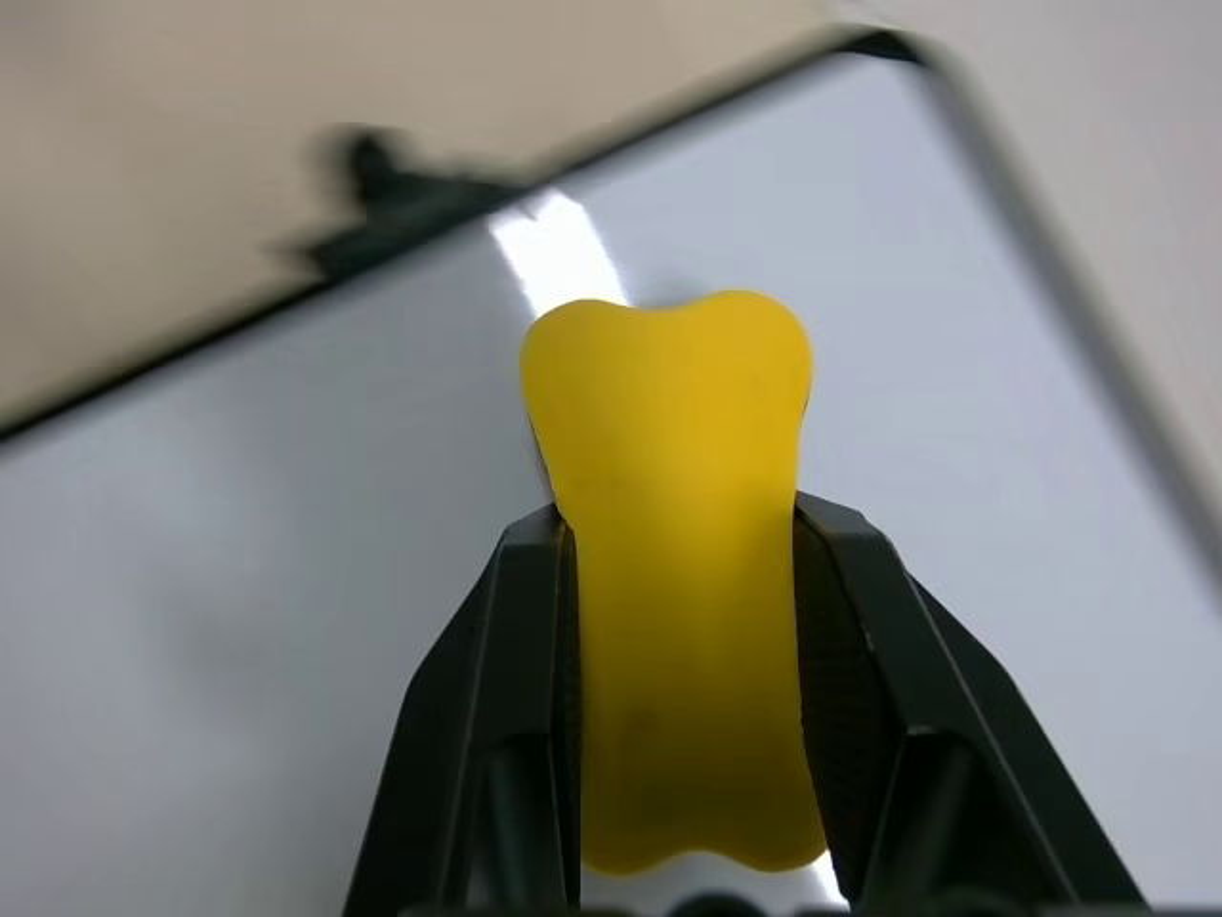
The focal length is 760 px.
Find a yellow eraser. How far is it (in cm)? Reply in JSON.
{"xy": [669, 423], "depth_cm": 9.1}
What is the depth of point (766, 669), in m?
0.088
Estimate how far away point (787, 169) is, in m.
0.115
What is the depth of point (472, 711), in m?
0.064
